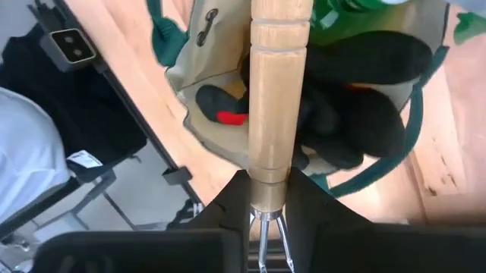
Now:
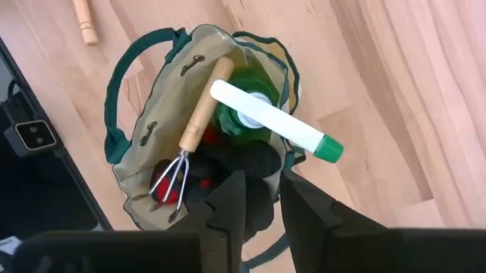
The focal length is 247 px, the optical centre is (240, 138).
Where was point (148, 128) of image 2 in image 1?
[206, 19]
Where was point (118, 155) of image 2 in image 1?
[172, 54]
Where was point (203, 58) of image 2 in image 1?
out of view
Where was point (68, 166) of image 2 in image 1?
[113, 83]
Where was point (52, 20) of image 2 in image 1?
out of view
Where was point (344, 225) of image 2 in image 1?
on the gripper
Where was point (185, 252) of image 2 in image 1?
on the gripper
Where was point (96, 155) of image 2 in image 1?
[139, 70]
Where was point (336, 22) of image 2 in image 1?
out of view
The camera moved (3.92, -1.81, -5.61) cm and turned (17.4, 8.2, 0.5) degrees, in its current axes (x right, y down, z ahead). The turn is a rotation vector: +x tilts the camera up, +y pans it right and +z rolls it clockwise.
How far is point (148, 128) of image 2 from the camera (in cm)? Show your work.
In image 1: (206, 19)
Lens distortion: small
Without the rotation = (206, 19) rotated by (-17.4, -8.2, -0.5) degrees = (173, 100)
Parallax in y = 100 - 128 = -28 px
Pixels from centre = 100 - 138 = -38 px
Depth = (focal length * move down - pixels from centre * move ahead) / parallax = (247 * (-1.81) - (-38) * (-5.61)) / (-28) = (-447.07 - 213.18) / (-28) = -660.25 / (-28) = 23.6 cm
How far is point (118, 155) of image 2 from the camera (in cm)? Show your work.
In image 1: (172, 54)
Lens distortion: small
Without the rotation = (172, 54) rotated by (-17.4, -8.2, -0.5) degrees = (136, 131)
Parallax in y = 131 - 155 = -24 px
Pixels from centre = 131 - 138 = -7 px
Depth = (focal length * move down - pixels from centre * move ahead) / parallax = (247 * (-1.81) - (-7) * (-5.61)) / (-24) = (-447.07 - 39.27) / (-24) = -486.34 / (-24) = 20.3 cm
